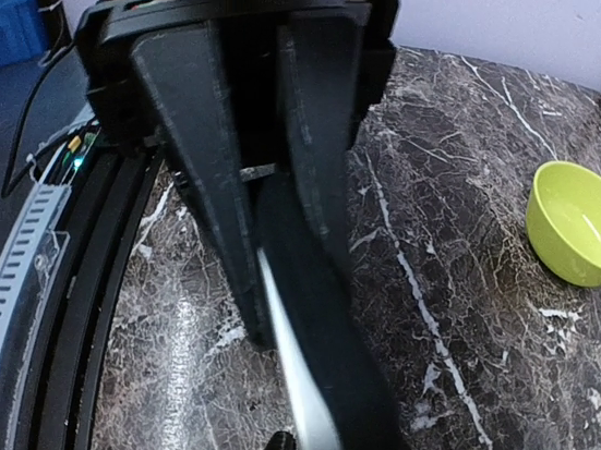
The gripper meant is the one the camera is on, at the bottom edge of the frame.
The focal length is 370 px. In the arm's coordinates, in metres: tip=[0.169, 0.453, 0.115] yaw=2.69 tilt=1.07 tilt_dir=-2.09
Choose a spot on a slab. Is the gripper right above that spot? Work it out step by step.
Slab: at (323, 354)
Spot straight below the gripper: (337, 446)
Gap right in the picture ≈ -0.007 m
Gap up in the picture ≈ 0.011 m
Picture right, in the arm's axes = (cos(yaw), sin(yaw)) = (cos(2.69), sin(2.69)) = (-0.900, 0.436)
Picture up, in the arm's axes = (-sin(yaw), cos(yaw)) = (-0.436, -0.900)
Move = gap right × picture right + gap up × picture up = -0.007 × (-0.900, 0.436) + 0.011 × (-0.436, -0.900) = (0.002, -0.013) m
Goal = tip + move = (0.169, 0.453) + (0.002, -0.013) = (0.171, 0.440) m
Length of the move = √(0.002² + (-0.013)²) = 0.013 m
Lined up (within 0.02 m)? 0.013 < 0.02, so yes
